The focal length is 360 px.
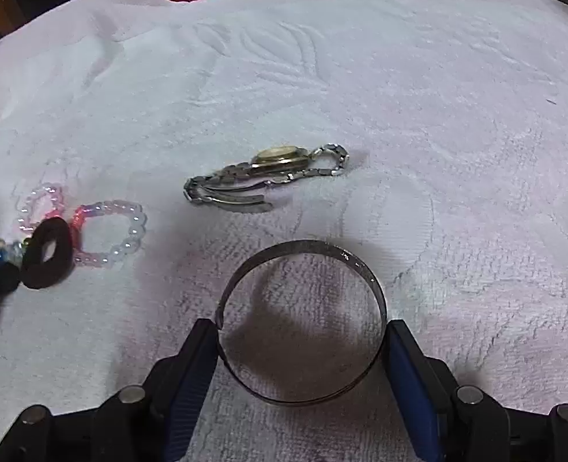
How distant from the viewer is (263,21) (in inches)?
12.19

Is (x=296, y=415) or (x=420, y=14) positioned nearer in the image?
(x=296, y=415)

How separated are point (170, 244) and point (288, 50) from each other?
7.26 inches

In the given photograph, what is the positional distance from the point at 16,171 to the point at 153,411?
0.306 m

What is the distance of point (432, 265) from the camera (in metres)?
0.134

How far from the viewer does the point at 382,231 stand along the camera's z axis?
0.147 metres

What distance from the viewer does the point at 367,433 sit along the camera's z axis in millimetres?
104

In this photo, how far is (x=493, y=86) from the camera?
0.191 m

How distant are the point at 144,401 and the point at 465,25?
34.5 centimetres

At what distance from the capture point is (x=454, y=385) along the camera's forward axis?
0.076 metres

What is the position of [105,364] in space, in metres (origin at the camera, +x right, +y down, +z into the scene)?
(-0.079, 0.059, 0.135)

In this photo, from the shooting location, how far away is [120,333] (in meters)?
0.142

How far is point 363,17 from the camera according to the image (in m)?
0.278

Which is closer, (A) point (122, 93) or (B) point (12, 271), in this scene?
(B) point (12, 271)

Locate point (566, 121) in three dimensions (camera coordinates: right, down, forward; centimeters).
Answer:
(17.8, -7.0, 16.4)

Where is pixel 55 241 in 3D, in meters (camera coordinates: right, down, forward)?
(-0.131, 0.006, 0.172)

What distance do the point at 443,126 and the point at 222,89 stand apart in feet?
0.495

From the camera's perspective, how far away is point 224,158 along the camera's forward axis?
0.188 m

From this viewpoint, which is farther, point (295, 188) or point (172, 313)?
point (295, 188)

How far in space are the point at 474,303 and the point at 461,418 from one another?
69 millimetres

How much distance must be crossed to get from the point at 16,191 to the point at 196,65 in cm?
19.0

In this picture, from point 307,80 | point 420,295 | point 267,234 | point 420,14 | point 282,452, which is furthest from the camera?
point 420,14

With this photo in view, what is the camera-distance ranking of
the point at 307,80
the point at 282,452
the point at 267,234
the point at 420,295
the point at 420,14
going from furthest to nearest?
the point at 420,14, the point at 307,80, the point at 267,234, the point at 420,295, the point at 282,452
